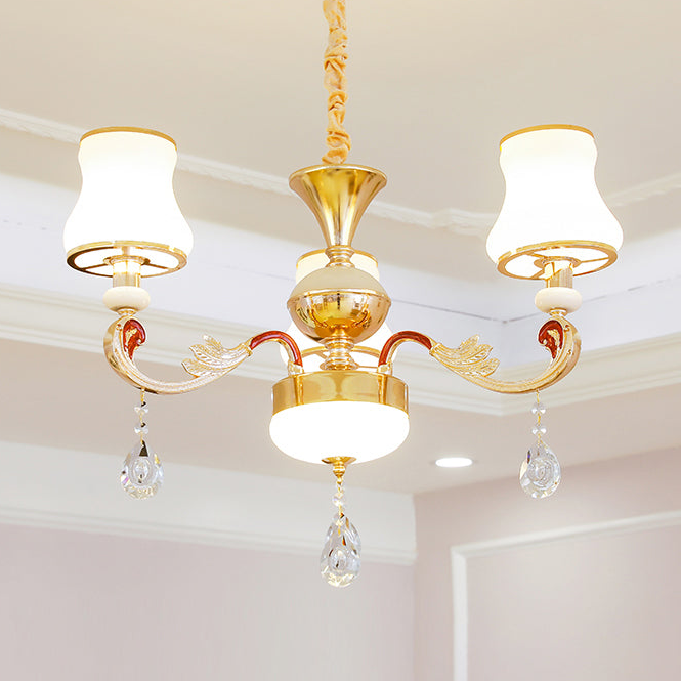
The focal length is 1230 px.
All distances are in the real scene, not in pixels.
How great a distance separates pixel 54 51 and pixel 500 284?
4.78 feet

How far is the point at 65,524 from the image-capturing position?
134 inches

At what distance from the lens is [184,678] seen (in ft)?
11.4

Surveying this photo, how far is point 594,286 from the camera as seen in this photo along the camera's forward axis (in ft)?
9.73

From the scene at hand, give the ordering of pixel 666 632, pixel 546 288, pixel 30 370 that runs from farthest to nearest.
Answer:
pixel 666 632, pixel 30 370, pixel 546 288

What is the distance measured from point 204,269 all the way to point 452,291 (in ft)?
2.27

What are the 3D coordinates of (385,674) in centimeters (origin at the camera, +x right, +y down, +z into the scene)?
(14, 105, 385)

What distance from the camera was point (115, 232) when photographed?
4.18 feet

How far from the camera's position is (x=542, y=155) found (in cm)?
132

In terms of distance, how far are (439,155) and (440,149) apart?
2 centimetres

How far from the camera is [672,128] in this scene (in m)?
2.27

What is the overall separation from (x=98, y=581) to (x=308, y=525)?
713 mm

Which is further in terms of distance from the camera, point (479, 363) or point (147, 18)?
point (147, 18)

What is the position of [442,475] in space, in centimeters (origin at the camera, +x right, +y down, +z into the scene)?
(31, 41, 374)

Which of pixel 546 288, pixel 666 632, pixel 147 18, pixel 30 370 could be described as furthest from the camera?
pixel 666 632

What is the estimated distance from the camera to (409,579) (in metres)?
3.99

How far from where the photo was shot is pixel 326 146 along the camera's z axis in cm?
237

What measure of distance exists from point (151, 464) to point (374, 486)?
2675 millimetres

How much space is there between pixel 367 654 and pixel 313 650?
0.20 metres

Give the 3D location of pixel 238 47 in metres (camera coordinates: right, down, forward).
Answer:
(-0.17, -0.48, 2.00)

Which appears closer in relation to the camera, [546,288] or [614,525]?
[546,288]

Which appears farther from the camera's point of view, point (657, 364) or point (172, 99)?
point (657, 364)

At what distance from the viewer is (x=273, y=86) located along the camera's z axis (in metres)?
2.13
